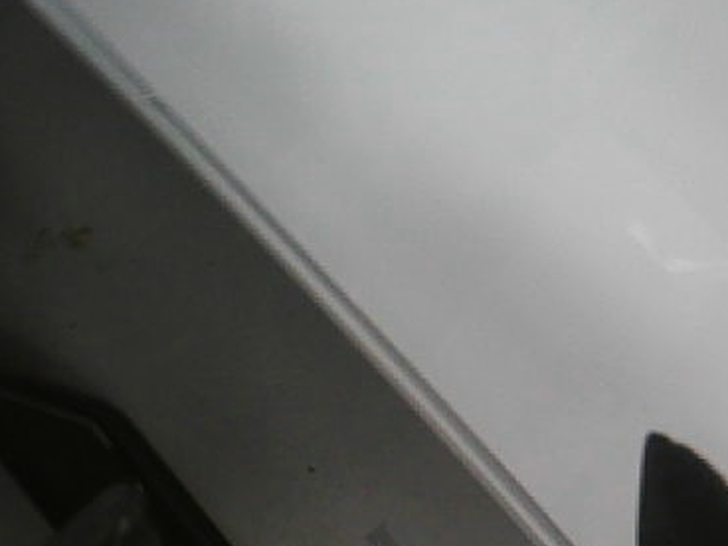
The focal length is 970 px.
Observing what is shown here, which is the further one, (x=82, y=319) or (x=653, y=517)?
(x=82, y=319)

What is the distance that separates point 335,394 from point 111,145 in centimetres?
39.3

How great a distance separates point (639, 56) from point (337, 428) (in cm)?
82.0

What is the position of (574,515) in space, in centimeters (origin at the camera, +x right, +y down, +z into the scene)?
(8.6, 9.9, 39.7)

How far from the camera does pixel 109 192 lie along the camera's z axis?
1137mm

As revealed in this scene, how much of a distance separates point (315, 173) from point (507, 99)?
109 mm

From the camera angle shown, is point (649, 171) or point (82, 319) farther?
point (82, 319)

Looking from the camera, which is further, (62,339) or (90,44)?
(62,339)

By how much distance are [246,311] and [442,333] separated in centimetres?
71.8

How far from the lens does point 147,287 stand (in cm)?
111.2

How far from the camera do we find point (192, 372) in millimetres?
1089

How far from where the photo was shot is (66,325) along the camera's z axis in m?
1.102

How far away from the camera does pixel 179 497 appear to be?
1.023m

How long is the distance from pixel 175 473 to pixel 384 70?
30.81 inches

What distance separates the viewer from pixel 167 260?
1118mm

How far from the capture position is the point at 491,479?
16.39 inches

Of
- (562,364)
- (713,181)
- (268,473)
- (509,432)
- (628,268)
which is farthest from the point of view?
(268,473)

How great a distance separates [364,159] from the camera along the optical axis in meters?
0.392

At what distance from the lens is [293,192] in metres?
0.431

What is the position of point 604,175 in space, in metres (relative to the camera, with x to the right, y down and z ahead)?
(0.079, -0.032, 0.320)

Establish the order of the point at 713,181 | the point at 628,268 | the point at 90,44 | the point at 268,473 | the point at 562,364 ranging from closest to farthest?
1. the point at 713,181
2. the point at 628,268
3. the point at 562,364
4. the point at 90,44
5. the point at 268,473

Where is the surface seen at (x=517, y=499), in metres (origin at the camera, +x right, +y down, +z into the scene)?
(0.065, 0.096, 0.412)

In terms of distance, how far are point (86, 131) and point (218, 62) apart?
2.543 feet
